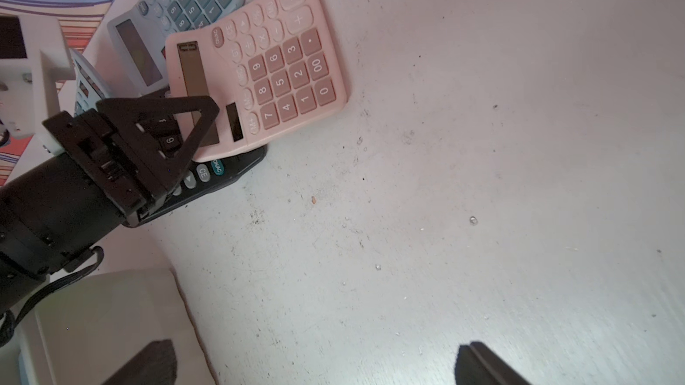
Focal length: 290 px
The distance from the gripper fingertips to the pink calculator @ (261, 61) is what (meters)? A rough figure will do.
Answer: around 0.24 meters
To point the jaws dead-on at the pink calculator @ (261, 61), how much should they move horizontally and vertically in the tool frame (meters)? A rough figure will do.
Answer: left: 0.06 meters, then up: 0.07 meters
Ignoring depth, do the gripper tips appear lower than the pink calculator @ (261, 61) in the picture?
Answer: yes
